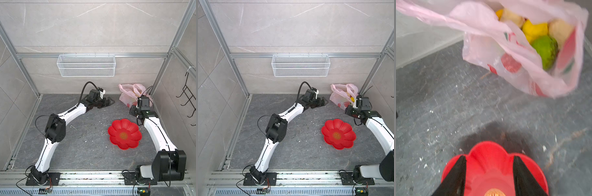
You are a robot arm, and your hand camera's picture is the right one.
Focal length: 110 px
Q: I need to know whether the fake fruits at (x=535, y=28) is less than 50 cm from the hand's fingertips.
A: yes
